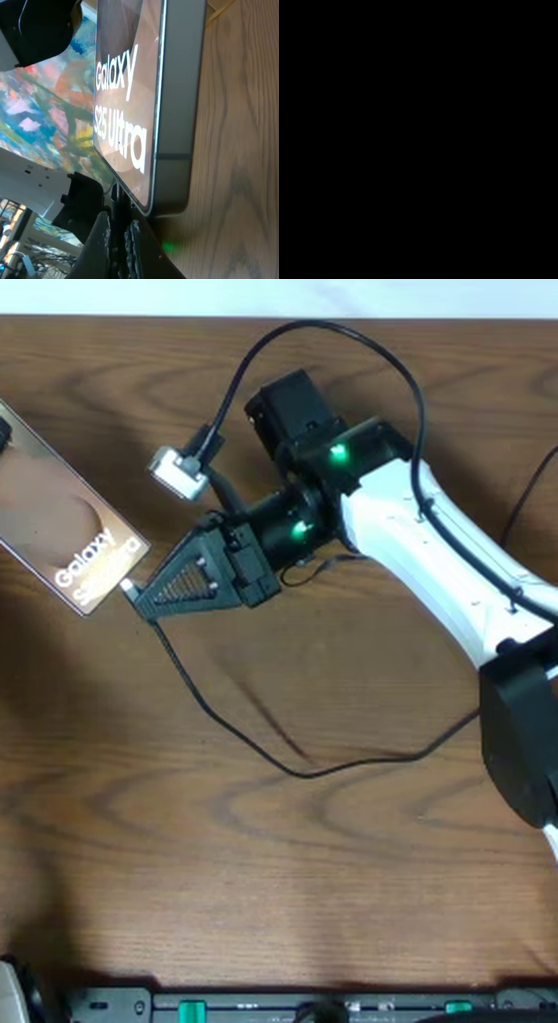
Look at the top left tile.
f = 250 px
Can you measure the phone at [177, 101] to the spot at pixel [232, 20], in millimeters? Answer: 626 millimeters
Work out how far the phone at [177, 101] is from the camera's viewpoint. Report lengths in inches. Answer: 2.0 inches
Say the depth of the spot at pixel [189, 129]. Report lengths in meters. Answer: 0.053 meters
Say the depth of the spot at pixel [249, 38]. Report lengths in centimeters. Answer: 49.3 centimeters
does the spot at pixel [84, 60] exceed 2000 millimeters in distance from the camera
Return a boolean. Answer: false
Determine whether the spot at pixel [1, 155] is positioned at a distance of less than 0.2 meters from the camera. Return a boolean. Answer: false
